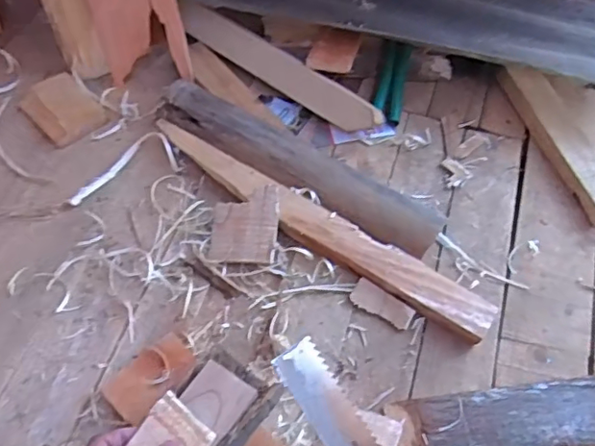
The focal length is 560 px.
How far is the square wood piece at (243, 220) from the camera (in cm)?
70.5
